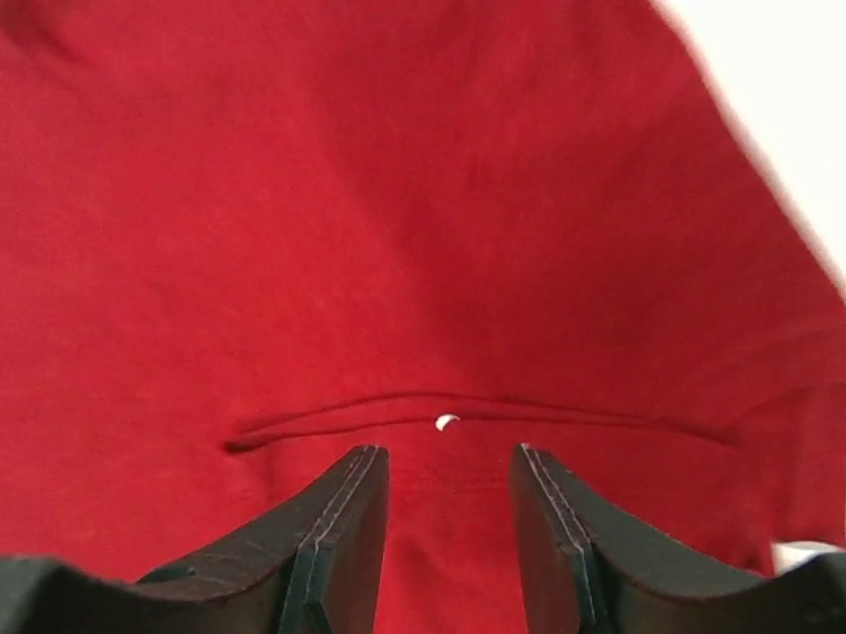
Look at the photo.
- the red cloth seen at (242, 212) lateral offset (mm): 63 left
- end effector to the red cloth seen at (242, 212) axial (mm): 84
